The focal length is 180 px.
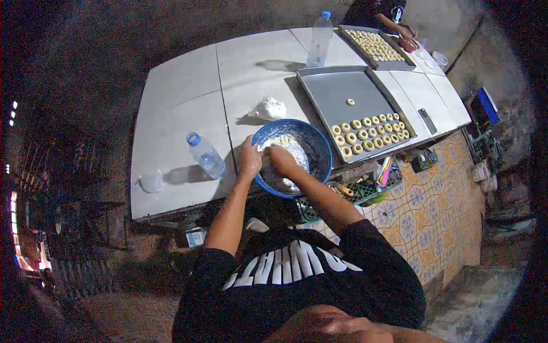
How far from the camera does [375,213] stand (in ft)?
4.70

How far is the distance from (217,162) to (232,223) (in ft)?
0.73

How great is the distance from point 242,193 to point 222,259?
0.594 ft

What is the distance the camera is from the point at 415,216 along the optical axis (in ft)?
4.55

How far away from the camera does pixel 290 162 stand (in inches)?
20.03

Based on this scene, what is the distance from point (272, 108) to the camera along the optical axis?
59.5cm

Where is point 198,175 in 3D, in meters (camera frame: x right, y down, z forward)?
(-0.259, 0.010, 0.564)

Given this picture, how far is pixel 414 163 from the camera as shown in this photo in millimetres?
1508

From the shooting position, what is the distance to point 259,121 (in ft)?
2.02

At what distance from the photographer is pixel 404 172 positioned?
61.30 inches

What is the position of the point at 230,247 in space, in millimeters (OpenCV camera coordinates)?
(-111, 189, 406)

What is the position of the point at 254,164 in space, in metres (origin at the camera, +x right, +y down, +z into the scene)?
(-0.054, -0.022, 0.483)

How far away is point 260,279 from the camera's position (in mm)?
271

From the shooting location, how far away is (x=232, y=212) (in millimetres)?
444

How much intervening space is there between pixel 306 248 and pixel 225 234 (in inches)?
8.02
